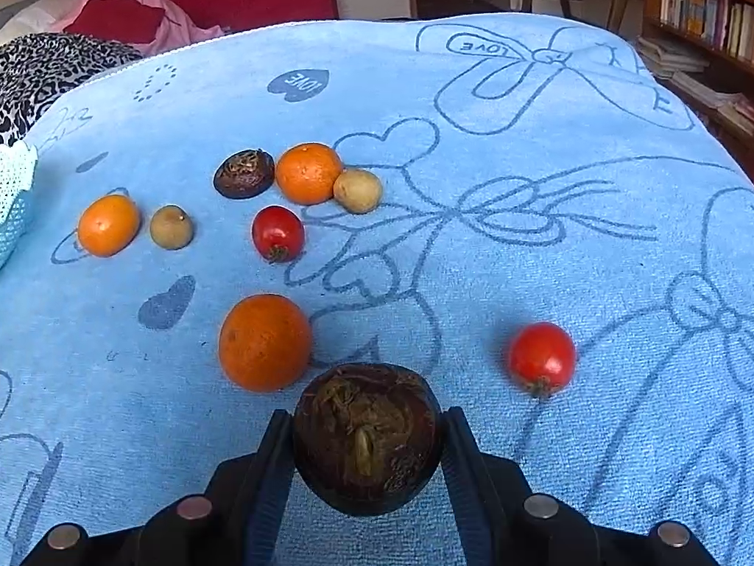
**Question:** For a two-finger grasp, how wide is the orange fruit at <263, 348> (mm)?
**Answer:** 36

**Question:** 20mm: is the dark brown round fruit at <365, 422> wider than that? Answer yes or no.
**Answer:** Yes.

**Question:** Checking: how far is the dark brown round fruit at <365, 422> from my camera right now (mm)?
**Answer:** 102

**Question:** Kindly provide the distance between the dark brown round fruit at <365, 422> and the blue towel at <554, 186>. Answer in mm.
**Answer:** 211

